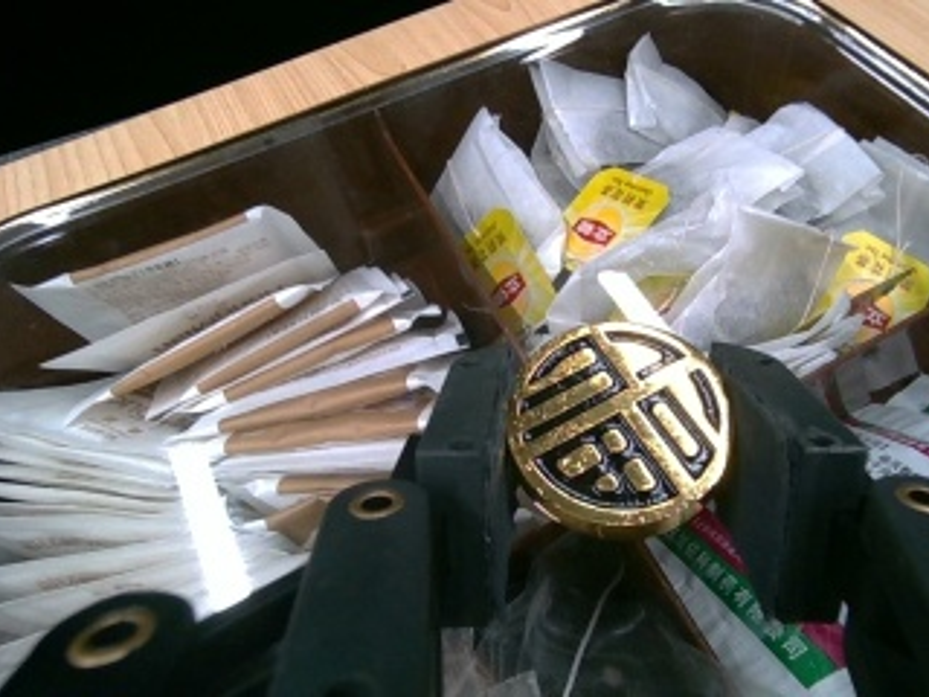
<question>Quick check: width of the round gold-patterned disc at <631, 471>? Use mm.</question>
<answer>28 mm</answer>
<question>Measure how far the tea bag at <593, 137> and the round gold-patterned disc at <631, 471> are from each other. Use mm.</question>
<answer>126 mm</answer>
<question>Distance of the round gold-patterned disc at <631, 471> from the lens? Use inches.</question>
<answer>3.2 in</answer>
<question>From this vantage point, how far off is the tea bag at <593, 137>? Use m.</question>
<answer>0.181 m</answer>
